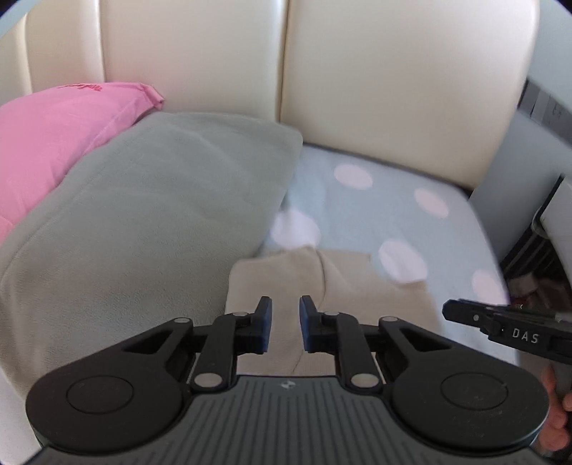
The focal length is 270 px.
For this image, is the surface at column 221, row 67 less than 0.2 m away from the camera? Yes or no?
no
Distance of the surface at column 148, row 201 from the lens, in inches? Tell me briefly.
In camera coordinates, the surface at column 148, row 201 has a depth of 10.1 in.
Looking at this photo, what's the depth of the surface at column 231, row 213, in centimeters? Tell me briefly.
In camera coordinates, the surface at column 231, row 213 has a depth of 27.6 cm.
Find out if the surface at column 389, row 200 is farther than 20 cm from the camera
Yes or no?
yes
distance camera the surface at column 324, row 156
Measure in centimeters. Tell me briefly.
Measured from the camera, the surface at column 324, row 156 is 42.9 cm away.
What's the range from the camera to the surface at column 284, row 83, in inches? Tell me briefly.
From the lens, the surface at column 284, row 83 is about 18.0 in away.
